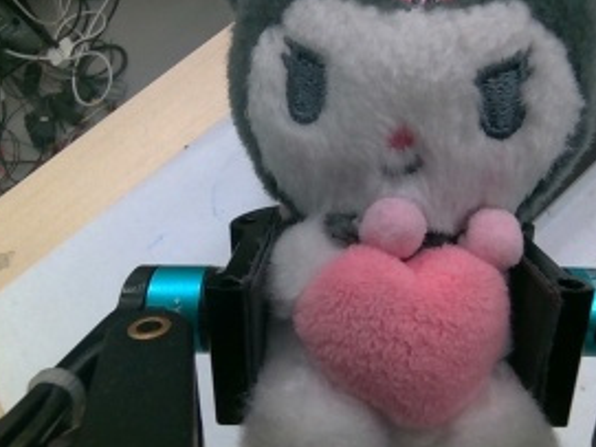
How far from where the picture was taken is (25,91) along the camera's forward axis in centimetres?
126.6

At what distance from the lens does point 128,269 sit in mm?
327

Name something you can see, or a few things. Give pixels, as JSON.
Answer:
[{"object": "plush toy", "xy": [401, 179]}]

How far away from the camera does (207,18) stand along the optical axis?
1.257m

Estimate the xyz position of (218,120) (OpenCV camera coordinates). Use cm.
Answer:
(-6.1, -8.0, 37.6)

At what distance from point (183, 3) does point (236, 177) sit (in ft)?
3.741

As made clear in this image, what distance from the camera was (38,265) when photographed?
1.130ft

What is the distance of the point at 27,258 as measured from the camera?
1.216 feet

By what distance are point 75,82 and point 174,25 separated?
0.955 ft

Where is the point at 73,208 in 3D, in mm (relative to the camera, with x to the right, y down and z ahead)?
(-171, -12, 377)

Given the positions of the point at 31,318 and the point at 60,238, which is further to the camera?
the point at 60,238

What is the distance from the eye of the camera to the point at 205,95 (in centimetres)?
38.7

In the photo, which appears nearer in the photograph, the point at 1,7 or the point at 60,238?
the point at 60,238

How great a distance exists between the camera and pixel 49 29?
4.368 feet

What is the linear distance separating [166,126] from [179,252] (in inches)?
4.59

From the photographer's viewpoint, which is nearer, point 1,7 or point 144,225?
point 144,225

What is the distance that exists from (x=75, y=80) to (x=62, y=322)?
1.095 meters

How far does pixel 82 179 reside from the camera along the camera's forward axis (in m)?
0.385
